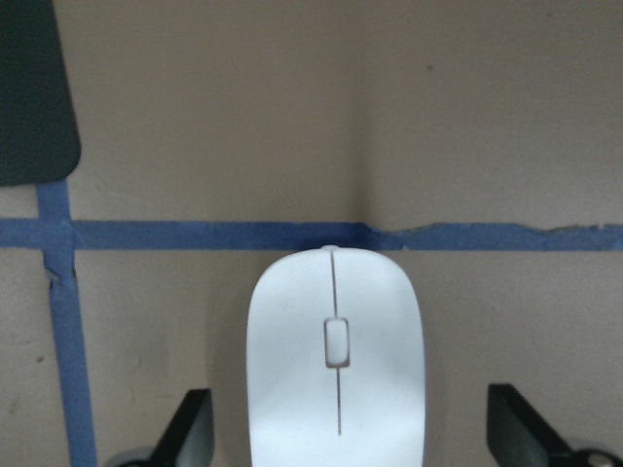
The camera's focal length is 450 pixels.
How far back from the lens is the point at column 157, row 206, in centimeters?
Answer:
It's about 15.1 centimeters away.
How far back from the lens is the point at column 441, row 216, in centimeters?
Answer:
It's about 15.7 centimeters away.
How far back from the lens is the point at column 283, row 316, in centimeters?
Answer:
It's about 14.3 centimeters away.
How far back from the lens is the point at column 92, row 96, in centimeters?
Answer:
It's about 14.1 centimeters away.
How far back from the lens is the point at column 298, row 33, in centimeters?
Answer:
It's about 14.1 centimeters away.
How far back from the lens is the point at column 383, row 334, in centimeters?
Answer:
It's about 14.4 centimeters away.
